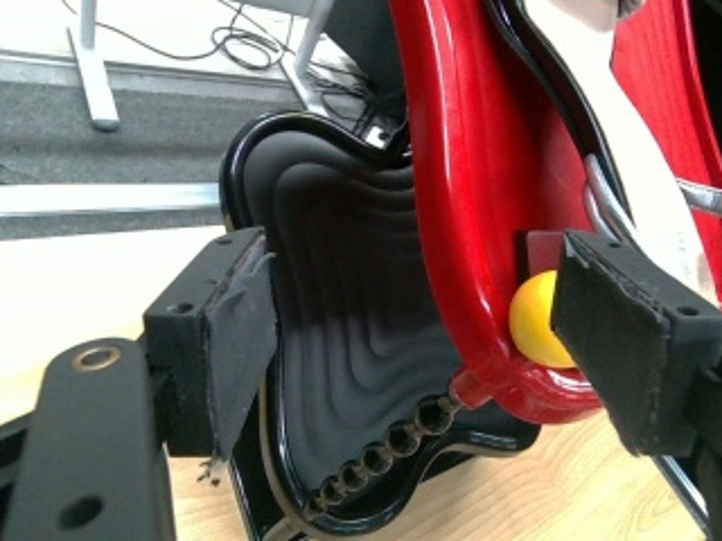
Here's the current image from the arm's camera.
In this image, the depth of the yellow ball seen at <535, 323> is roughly 0.152m.
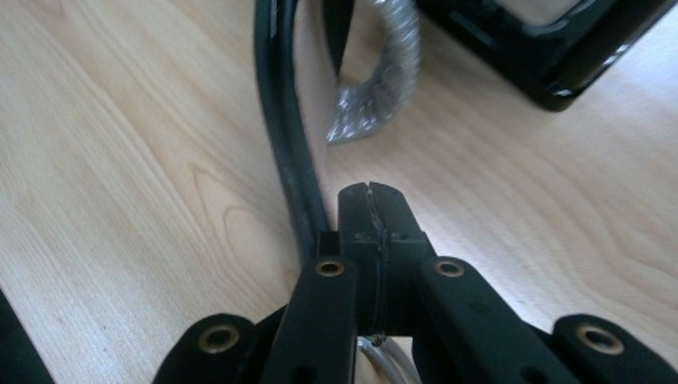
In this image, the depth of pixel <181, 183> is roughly 0.177m.
